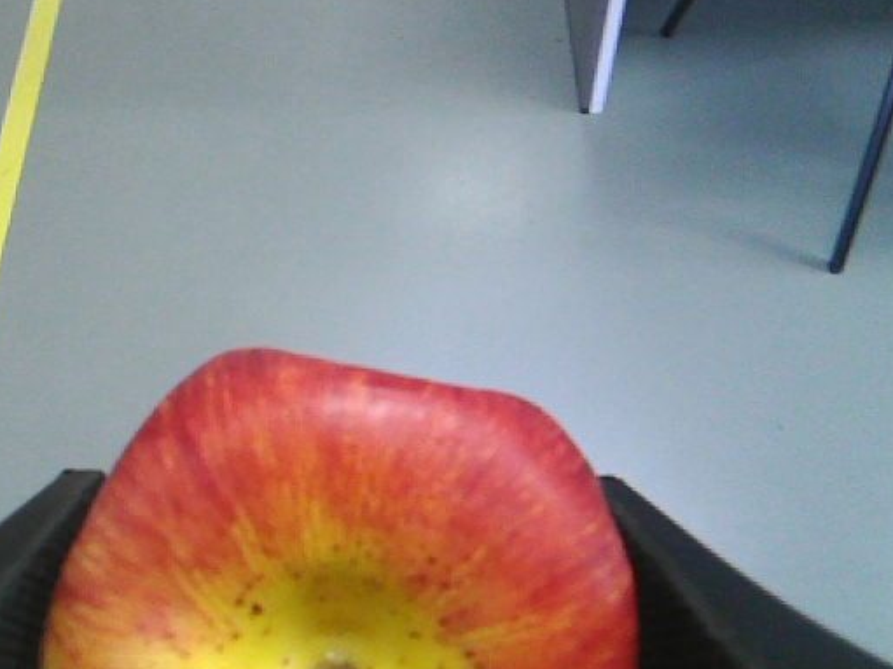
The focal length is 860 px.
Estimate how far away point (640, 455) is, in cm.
118.6
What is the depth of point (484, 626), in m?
0.093
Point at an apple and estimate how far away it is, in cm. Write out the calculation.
Location: (334, 565)
Opposite edges: (67, 558), (626, 558)
Size in pixels = 626 − 67 = 559 px
Physical size ≈ 6.2 cm
Distance = focal length × physical size / size in pixels = 860 × 6.2 / 559 = 9.5 cm
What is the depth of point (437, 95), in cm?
150.4
